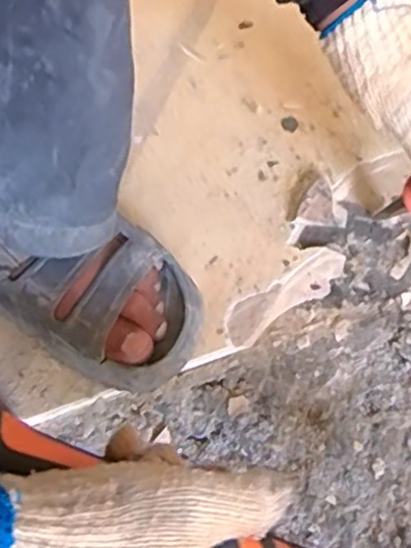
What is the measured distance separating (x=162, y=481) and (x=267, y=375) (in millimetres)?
224

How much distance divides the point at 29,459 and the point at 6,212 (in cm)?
18.4

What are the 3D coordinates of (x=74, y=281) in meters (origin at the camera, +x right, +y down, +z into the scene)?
(-0.089, 0.006, 0.444)

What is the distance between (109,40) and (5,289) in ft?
0.669

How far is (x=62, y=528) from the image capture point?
237 millimetres

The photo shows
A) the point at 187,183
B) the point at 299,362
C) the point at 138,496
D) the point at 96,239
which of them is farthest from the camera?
the point at 187,183

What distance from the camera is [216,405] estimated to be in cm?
45.7

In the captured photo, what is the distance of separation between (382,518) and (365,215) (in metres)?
0.257

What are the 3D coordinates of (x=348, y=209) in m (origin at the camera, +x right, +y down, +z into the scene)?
(0.121, -0.053, 0.553)

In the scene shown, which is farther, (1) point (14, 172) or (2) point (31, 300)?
(2) point (31, 300)

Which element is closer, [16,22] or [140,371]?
[16,22]

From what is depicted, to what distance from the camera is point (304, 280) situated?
0.511 metres

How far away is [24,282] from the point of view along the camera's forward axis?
1.447 feet

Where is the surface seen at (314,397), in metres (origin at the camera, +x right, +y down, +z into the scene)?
(0.079, 0.090, 0.458)

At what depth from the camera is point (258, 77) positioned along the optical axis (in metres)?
0.654

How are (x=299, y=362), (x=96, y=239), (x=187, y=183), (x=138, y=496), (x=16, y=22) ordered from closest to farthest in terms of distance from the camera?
1. (x=138, y=496)
2. (x=16, y=22)
3. (x=96, y=239)
4. (x=299, y=362)
5. (x=187, y=183)

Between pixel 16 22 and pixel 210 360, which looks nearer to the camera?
pixel 16 22

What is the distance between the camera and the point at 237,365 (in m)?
0.475

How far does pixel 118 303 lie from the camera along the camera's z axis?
1.460ft

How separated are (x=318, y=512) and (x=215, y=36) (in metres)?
0.497

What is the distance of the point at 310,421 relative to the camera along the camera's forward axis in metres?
0.448

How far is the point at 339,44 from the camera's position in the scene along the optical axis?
1.321ft

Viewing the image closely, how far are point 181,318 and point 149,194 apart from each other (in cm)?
14.1
